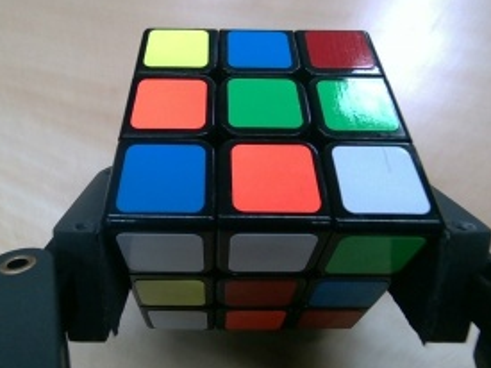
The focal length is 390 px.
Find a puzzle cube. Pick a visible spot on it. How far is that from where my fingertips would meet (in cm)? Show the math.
Where the fingertips would meet: at (250, 194), depth ≈ 11.2 cm
Puzzle cube: at (263, 172), depth ≈ 7.4 cm
Forward = object depth − fingertip depth = 7.4 − 11.2 = -3.8 cm
Right of the fingertips ≈ -0.1 cm
Down from the fingertips ≈ -0.7 cm
Distance = √(forward² + right² + down²) = √((-3.8)² + (-0.1)² + (-0.7)²) = 3.9 cm
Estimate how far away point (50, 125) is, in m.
0.195
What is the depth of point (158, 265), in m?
0.077
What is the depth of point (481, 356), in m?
0.066
